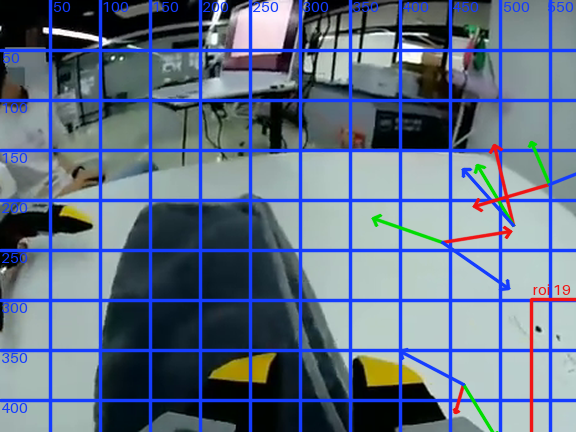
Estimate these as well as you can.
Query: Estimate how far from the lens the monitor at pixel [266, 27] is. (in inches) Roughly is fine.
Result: I'd say 20 in.
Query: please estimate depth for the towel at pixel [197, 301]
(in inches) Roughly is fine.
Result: 7 in, roughly.
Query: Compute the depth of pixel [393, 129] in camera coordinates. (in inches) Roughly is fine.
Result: About 76 in from the camera.
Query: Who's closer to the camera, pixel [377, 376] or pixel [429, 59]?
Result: Pixel [377, 376] is the nearer one.
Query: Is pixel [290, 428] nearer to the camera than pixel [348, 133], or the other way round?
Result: Pixel [290, 428], it seems.
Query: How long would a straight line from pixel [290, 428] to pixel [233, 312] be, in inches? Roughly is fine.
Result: The distance is about 4 in.
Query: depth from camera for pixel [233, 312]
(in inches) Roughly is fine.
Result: Roughly 7 in.
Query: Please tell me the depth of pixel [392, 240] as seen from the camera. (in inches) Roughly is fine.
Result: Its depth is about 11 in.
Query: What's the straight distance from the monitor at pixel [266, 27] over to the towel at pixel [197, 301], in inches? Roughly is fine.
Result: It's about 24 in.
